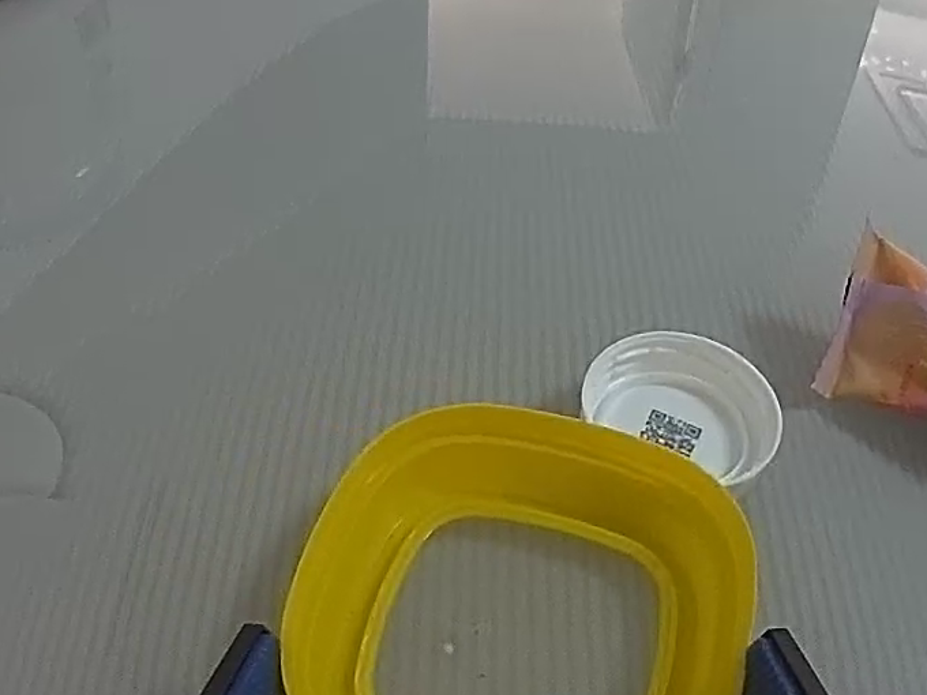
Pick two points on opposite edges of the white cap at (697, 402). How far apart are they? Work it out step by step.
Real size ≈ 4.2 cm
Endpoints: (597, 354), (780, 443)
Apparent size = √((780 - 597)² + (443 - 354)²) = 203 px
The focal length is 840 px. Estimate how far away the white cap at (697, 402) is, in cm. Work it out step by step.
Distance from the camera = focal length × real size / apparent size = 840 × 4.2 / 203 = 17.4 cm
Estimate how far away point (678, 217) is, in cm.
22.4
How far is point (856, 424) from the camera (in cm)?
18.1
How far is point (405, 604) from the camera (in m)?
0.146
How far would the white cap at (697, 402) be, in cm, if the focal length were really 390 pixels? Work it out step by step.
Distance from the camera = focal length × real size / apparent size = 390 × 4.2 / 203 = 8.1 cm
